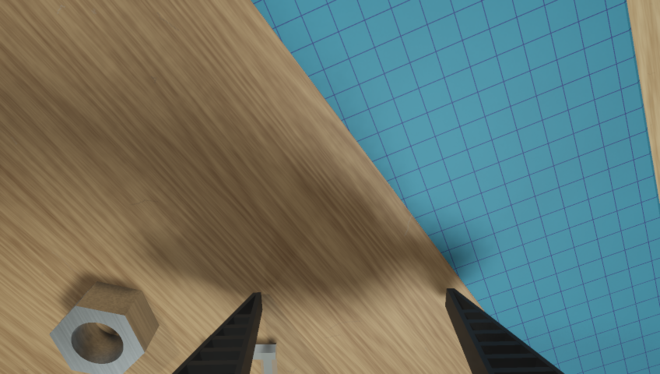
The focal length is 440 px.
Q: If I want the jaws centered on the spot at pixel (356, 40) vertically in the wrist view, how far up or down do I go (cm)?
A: up by 10.1
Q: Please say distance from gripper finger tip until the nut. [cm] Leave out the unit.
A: 10.9
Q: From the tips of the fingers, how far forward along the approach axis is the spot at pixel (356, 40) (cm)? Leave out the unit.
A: 0.5
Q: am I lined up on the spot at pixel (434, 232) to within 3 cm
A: No.
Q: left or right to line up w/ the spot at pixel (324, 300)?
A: left
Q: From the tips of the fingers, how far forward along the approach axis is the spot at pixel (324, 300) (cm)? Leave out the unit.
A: 0.5
